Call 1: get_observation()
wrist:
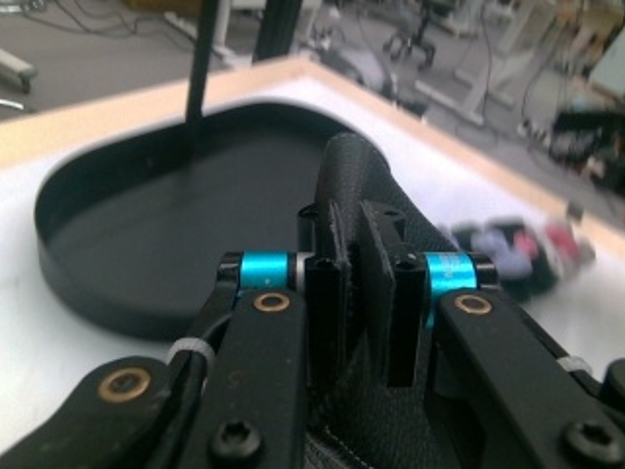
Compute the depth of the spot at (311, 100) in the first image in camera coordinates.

about 512 mm

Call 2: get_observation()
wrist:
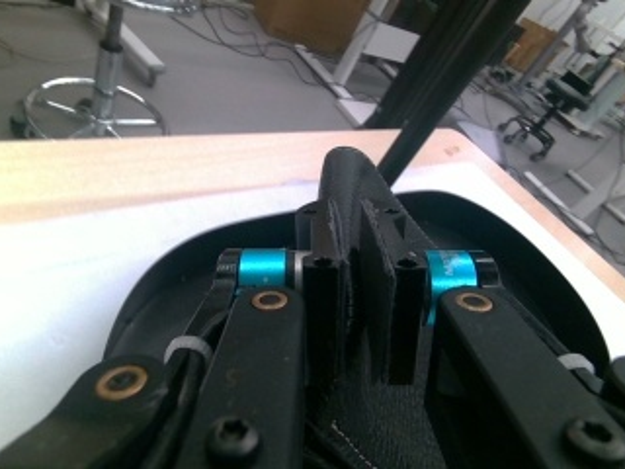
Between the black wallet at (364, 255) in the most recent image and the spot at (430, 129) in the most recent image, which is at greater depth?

the spot at (430, 129) in the most recent image

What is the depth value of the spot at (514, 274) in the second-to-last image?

about 306 mm

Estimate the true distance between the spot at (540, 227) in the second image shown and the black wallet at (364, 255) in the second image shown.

about 382 mm

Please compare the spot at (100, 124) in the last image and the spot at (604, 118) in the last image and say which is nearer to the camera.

the spot at (100, 124) in the last image

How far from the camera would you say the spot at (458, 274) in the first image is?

about 80 mm

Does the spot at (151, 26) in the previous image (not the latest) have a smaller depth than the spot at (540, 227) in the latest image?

no

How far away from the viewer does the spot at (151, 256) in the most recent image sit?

about 191 mm

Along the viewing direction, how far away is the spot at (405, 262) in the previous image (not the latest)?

about 80 mm

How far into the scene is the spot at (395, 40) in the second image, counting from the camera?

about 1996 mm

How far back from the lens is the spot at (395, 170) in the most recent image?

about 201 mm

